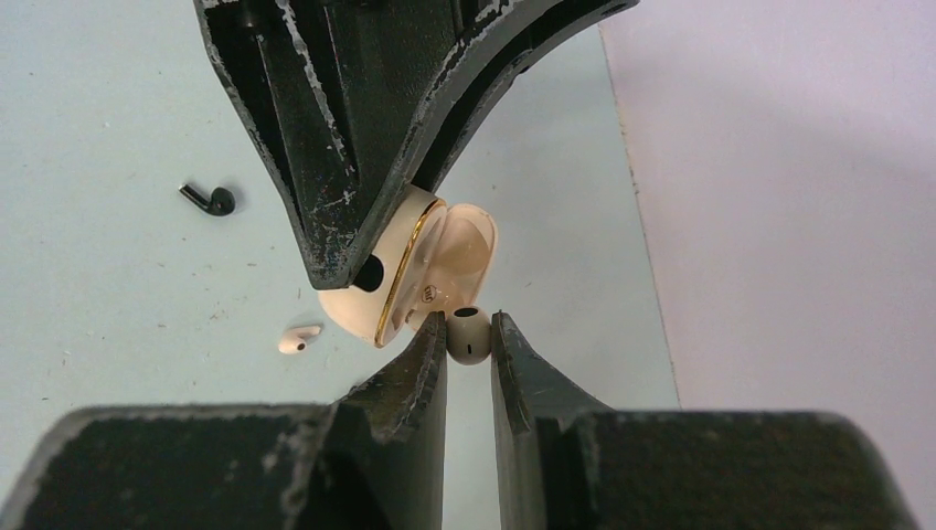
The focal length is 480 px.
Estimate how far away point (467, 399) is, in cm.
42.8
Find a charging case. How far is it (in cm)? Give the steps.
Position in the image: (421, 276)
Opposite edges: (363, 338), (472, 206)
Size in the image = √((472 − 363)² + (338 − 206)²) = 171 px
Real size ≈ 5.5 cm
Distance = focal length × real size / size in the image = 480 × 5.5 / 171 = 15.4 cm
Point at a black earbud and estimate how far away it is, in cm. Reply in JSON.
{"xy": [215, 207], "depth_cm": 29.1}
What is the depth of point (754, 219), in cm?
55.1
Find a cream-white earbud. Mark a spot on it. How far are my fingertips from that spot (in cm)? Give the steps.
Where the fingertips would meet: at (470, 321), depth ≈ 14.9 cm
Cream-white earbud: at (469, 322), depth ≈ 14.2 cm
Ahead = object depth − fingertip depth = 14.2 − 14.9 = -0.7 cm
Right of the fingertips ≈ 0.0 cm
Down from the fingertips ≈ 0.0 cm
Straight-line distance = √(ahead² + right² + down²) = √((-0.7)² + 0.0² + 0.0²) = 0.7 cm
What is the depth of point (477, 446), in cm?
43.4
